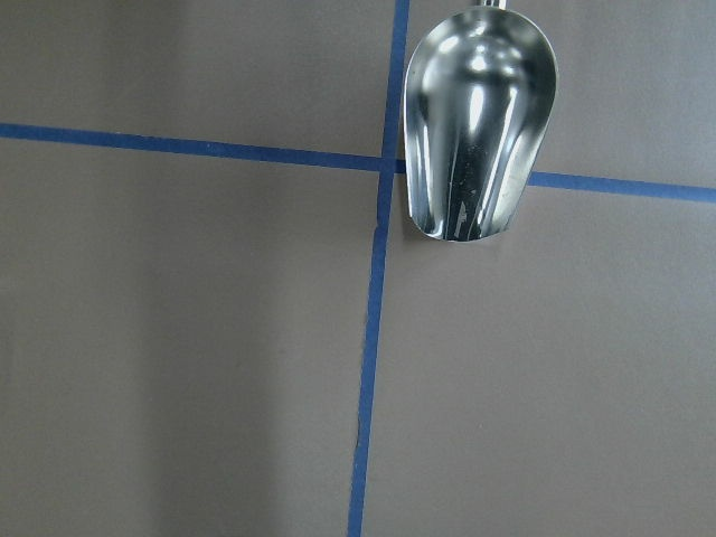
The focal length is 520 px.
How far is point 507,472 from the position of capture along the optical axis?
38.3 cm

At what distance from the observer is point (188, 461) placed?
37.0cm

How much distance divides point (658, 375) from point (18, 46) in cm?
51.4

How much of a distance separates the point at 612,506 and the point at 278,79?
0.399 metres

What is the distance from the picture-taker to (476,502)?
38.3 cm

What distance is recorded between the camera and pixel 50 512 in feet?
1.204

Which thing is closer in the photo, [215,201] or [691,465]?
[215,201]

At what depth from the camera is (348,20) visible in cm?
36.2

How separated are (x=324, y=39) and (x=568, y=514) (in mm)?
391

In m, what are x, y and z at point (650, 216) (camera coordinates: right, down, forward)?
(0.215, -0.037, 0.380)

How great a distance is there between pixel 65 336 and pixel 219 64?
0.219 meters

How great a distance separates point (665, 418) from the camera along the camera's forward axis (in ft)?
1.271

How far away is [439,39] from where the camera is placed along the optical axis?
0.333m

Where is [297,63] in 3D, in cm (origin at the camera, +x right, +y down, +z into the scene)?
(-4.3, -14.3, 36.2)

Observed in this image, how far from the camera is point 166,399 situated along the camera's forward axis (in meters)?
0.367

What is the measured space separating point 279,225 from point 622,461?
0.310 meters

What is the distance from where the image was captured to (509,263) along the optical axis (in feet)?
1.233

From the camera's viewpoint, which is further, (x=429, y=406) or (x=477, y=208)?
(x=429, y=406)

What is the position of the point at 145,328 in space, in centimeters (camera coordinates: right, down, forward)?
(-15.0, 4.4, 36.4)

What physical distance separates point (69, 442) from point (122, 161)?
7.96 inches

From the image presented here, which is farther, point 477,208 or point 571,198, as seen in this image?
point 571,198
